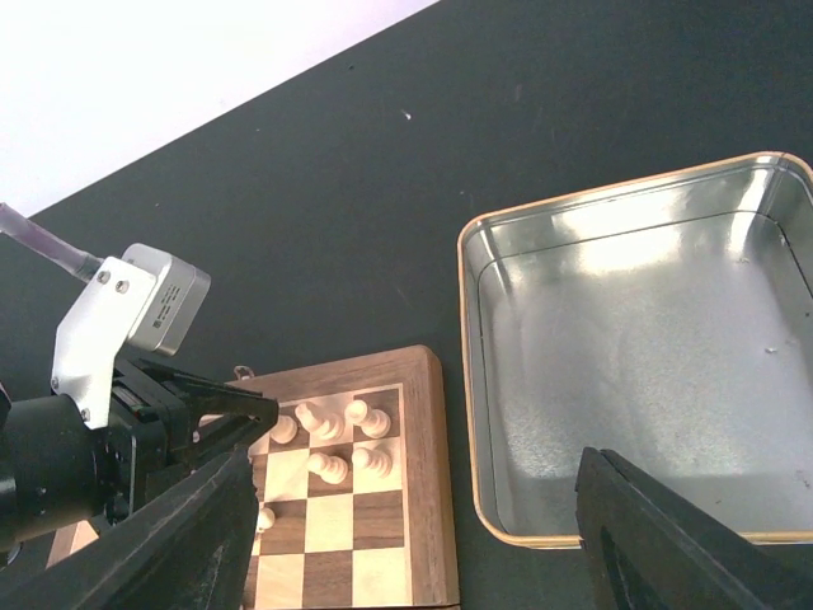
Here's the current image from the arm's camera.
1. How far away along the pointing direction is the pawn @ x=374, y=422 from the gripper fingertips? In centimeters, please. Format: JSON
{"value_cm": 15.7}
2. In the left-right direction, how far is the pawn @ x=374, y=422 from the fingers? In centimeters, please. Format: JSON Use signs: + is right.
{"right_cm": -2.1}
